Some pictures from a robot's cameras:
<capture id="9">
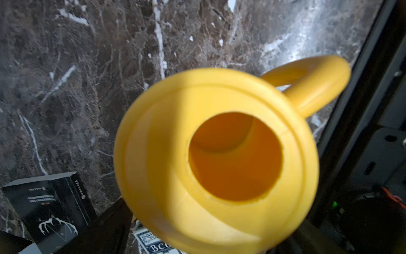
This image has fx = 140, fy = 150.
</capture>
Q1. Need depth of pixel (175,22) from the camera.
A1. 16.0 cm

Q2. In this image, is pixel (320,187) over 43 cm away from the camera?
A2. no

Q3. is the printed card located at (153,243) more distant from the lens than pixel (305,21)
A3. yes

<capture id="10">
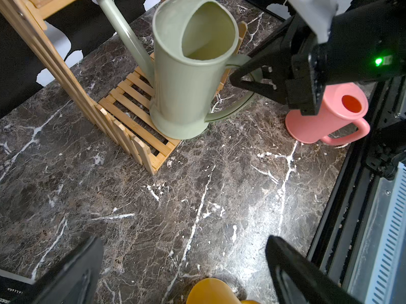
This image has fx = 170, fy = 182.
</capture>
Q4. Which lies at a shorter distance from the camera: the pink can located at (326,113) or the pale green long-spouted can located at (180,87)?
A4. the pale green long-spouted can

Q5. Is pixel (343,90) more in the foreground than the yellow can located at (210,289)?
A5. no

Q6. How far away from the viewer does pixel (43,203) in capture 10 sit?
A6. 31.5 cm

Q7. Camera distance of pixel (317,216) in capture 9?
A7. 18.6 cm

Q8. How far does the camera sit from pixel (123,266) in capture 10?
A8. 31.1 cm

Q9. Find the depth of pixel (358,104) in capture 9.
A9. 15.3 cm

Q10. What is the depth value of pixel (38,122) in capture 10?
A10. 36.1 cm

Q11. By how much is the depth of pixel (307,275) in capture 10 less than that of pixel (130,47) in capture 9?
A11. 10.2 cm

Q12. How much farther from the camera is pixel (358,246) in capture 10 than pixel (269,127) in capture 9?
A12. 35.0 cm

